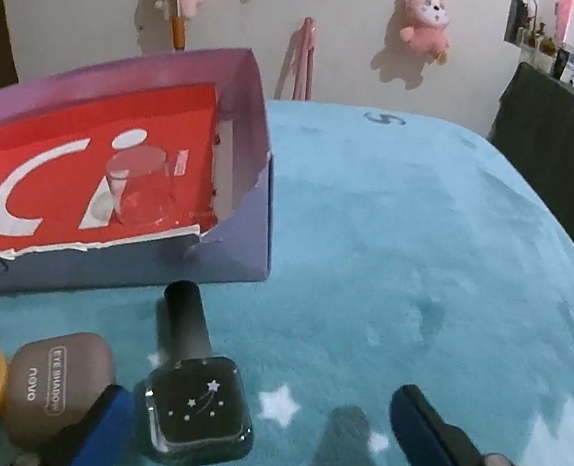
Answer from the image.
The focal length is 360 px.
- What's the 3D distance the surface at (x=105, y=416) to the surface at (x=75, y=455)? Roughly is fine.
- 2 cm
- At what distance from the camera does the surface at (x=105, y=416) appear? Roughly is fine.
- 8 cm
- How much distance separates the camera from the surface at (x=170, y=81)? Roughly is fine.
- 31 cm
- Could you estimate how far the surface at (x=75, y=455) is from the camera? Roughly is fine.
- 6 cm
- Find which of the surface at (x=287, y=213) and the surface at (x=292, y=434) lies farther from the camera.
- The surface at (x=287, y=213)
